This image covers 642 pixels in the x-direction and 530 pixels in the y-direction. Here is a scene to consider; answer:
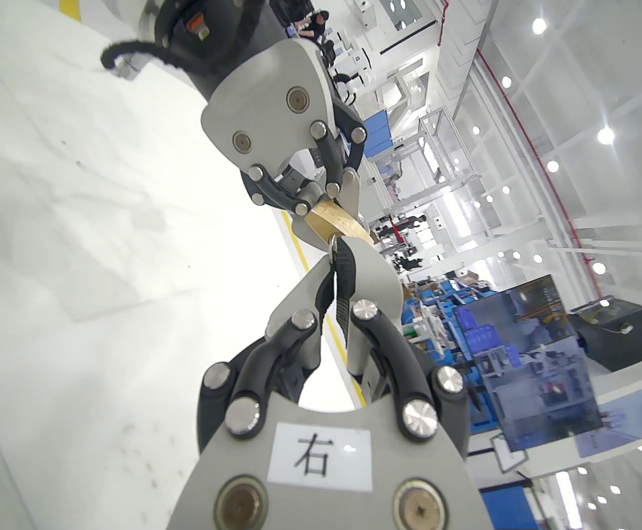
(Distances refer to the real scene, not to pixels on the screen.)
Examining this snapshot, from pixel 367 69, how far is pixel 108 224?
4803mm

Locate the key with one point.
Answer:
(331, 246)

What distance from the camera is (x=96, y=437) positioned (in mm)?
158

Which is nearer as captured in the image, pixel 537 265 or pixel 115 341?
pixel 115 341

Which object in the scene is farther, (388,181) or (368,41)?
(368,41)

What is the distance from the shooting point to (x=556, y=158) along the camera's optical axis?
4.432 metres

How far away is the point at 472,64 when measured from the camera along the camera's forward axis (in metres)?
5.008

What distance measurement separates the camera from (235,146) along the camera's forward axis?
0.427 ft

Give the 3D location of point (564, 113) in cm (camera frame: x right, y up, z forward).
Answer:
(408.6, 248.4, 385.0)

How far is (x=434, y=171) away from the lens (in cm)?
346.5

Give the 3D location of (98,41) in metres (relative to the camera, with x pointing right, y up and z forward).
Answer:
(-0.316, 0.295, 0.277)

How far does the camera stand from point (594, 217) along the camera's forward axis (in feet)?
13.660

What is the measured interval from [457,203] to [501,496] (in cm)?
571.8

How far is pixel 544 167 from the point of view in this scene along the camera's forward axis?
189.02 inches

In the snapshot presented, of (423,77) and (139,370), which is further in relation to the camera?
(423,77)

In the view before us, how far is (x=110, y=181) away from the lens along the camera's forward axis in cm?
24.3

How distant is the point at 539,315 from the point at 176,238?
2614 mm

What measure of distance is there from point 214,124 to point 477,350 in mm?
2548
